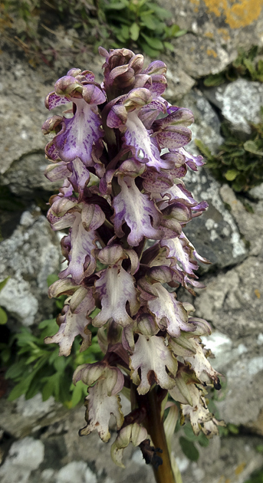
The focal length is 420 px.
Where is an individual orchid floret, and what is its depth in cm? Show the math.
Location: (80, 121)
Opposite edges: (70, 160), (82, 73)
Span in pixels = sqrt((82 - 70)^2 + (160 - 73)^2) = 88 px
Real span: about 4.0 cm
Distance = focal length * real span / span in pixels = 420 * 4.0 / 88 = 19.1 cm
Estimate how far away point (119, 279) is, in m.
0.206
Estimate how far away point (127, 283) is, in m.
0.203
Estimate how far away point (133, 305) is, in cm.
19.9
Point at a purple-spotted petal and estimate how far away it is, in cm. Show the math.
Location: (135, 213)
Opposite edges: (119, 176), (148, 238)
Span in pixels = sqrt((148 - 119)^2 + (238 - 176)^2) = 68 px
Real span: about 3.2 cm
Distance = focal length * real span / span in pixels = 420 * 3.2 / 68 = 19.8 cm
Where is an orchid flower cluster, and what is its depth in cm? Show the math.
Location: (129, 247)
Opposite edges: (101, 47), (150, 458)
Span in pixels = sqrt((150 - 101)^2 + (458 - 47)^2) = 414 px
Real span: about 20.5 cm
Distance = focal length * real span / span in pixels = 420 * 20.5 / 414 = 20.8 cm
